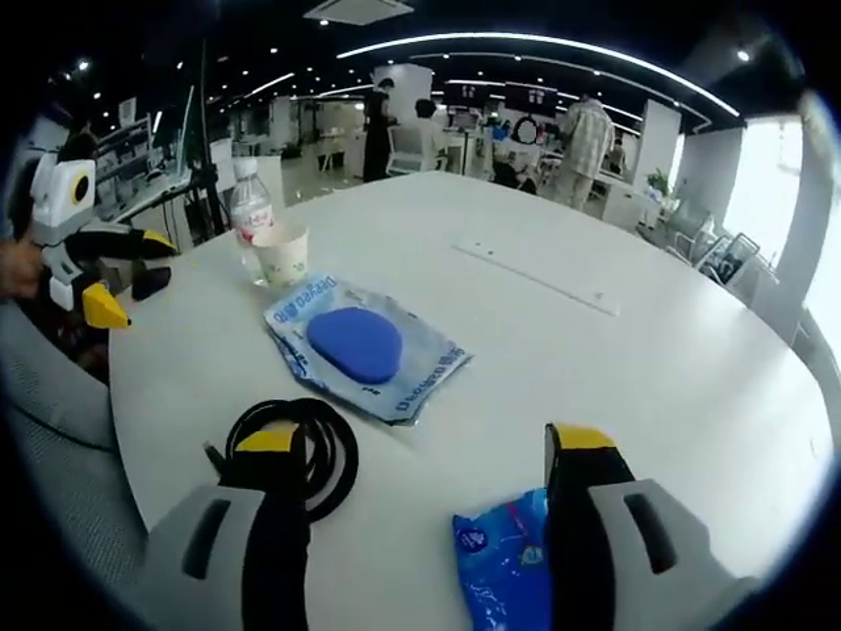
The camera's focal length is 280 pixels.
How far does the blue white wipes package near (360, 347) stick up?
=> It stands 0.9 inches high.
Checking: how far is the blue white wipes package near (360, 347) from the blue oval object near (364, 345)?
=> Looks like 0.2 inches.
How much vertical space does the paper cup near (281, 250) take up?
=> It stands 3.2 inches high.
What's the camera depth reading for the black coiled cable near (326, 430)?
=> Maybe 7.6 inches.
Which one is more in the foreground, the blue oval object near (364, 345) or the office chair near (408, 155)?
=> The nearer one is the blue oval object.
